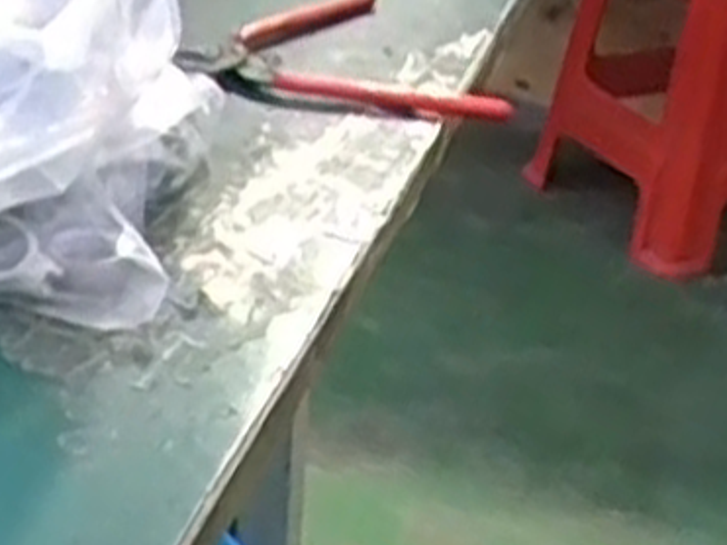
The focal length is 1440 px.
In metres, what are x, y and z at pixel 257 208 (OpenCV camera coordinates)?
(-0.037, -0.022, 0.503)

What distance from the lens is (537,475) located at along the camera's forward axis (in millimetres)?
1610

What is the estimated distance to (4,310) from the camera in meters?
0.44

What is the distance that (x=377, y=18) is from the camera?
0.67 metres

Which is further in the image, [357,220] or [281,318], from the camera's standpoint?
[357,220]

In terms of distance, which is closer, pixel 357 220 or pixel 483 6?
pixel 357 220

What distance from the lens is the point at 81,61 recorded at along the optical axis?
39.6 cm

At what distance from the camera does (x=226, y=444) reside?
391 mm

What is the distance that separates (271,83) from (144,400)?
0.23 m

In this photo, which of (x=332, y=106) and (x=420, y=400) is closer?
(x=332, y=106)

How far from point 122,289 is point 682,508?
1.28m

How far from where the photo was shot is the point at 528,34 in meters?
2.07

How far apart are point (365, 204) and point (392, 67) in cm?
13.1

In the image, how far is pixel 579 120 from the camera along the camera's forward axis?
1.88m

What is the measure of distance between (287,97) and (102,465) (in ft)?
0.82

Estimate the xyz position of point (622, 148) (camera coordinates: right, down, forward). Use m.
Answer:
(0.320, -0.154, 1.812)

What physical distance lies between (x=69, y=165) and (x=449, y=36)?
285 mm

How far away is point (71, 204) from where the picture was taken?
1.485 feet

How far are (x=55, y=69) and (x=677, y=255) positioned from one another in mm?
1571

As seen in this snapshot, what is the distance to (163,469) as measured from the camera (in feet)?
1.23

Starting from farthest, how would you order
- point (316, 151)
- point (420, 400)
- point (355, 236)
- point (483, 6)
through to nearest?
1. point (420, 400)
2. point (483, 6)
3. point (316, 151)
4. point (355, 236)

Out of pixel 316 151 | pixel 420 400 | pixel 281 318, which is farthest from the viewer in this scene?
pixel 420 400

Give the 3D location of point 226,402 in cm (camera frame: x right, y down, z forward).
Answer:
(-3.9, 3.7, 40.6)
